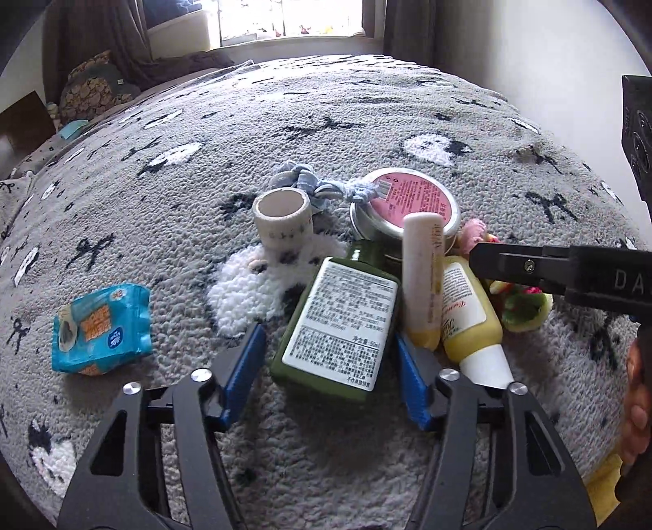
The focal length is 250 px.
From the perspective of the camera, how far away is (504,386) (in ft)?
0.246

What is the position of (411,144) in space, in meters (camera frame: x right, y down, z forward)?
(0.089, -0.125, 0.233)

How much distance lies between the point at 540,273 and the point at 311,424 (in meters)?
0.121

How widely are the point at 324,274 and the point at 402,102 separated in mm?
372

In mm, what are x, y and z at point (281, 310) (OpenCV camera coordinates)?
(-23, 24, 123)

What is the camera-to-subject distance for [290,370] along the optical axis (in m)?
0.082

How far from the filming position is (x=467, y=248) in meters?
0.128

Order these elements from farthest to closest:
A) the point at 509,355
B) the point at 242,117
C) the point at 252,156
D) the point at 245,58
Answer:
the point at 245,58 → the point at 242,117 → the point at 252,156 → the point at 509,355

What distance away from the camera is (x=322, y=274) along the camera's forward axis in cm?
10.7

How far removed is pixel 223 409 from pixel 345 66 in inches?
30.18

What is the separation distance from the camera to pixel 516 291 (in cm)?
10.2

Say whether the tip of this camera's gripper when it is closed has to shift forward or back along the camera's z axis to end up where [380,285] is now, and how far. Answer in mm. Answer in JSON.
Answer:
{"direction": "back", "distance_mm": 26}

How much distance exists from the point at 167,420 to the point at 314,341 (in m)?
0.061

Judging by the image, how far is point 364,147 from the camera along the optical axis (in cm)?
22.5

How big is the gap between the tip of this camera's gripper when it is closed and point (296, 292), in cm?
2.5

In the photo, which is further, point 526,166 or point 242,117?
point 242,117

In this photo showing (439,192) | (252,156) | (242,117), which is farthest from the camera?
(242,117)

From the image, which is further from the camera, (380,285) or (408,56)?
(408,56)

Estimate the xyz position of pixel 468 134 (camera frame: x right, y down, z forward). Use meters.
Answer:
(0.192, -0.174, 0.268)

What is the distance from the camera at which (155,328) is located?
0.373ft

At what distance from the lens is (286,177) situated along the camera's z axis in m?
0.157

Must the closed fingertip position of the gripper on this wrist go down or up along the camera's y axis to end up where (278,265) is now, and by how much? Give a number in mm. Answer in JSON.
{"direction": "up", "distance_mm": 33}

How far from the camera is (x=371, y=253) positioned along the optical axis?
0.404 feet

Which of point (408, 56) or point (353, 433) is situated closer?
point (353, 433)

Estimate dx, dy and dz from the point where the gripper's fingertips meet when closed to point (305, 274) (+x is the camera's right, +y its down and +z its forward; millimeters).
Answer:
(-12, -28, 6)

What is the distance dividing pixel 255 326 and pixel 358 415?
0.194 feet
